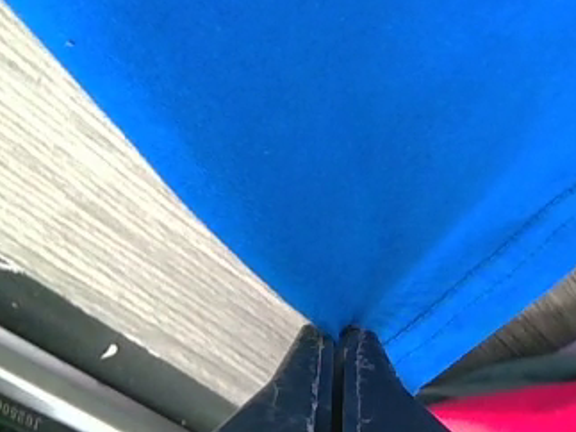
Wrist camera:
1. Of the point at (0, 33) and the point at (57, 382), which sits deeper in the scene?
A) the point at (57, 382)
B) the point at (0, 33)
A
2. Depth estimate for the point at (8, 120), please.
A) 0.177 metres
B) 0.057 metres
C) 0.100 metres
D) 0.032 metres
A
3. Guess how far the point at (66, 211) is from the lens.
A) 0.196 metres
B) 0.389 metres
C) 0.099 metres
A
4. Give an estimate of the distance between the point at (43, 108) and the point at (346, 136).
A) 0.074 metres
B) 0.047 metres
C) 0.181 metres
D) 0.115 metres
A
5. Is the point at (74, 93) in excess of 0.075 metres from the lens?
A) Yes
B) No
A
